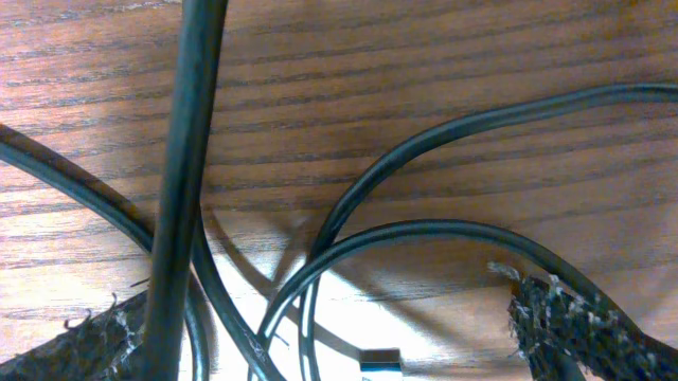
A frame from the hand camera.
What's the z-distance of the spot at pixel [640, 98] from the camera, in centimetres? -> The depth is 8.2 cm.
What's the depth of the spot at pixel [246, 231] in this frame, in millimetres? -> 92 mm.
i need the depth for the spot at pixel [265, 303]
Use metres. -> The depth is 0.097 m.
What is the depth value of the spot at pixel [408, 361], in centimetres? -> Approximately 10.2 cm.
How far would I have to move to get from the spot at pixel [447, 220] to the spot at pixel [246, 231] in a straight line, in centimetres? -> Roughly 5.3 cm in a straight line.
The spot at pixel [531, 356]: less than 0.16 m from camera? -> yes
